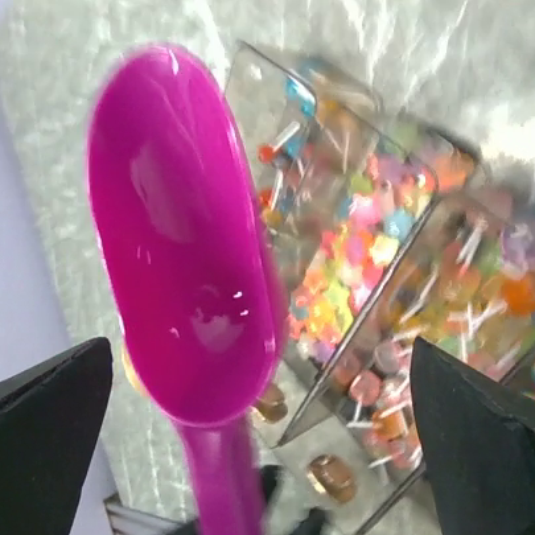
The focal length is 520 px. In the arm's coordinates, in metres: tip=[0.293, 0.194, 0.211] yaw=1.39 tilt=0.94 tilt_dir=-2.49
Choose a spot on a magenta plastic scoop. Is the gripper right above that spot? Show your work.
Magenta plastic scoop: at (182, 241)
Going straight down, the gripper lands at: (518, 249)
Gap right in the image ≈ -0.033 m
Gap up in the image ≈ 0.027 m
Image right, in the arm's axes = (cos(yaw), sin(yaw)) = (cos(1.39), sin(1.39)) = (0.180, 0.984)
Image up, in the arm's axes = (-sin(yaw), cos(yaw)) = (-0.984, 0.180)
Move = gap right × image right + gap up × image up = -0.033 × (0.180, 0.984) + 0.027 × (-0.984, 0.180) = (-0.033, -0.028) m
Target = tip + move = (0.293, 0.194) + (-0.033, -0.028) = (0.260, 0.166) m
Distance to move = √((-0.033)² + (-0.028)²) = 0.043 m
Lined up (within 0.02 m)? 0.043 ≥ 0.02, so no
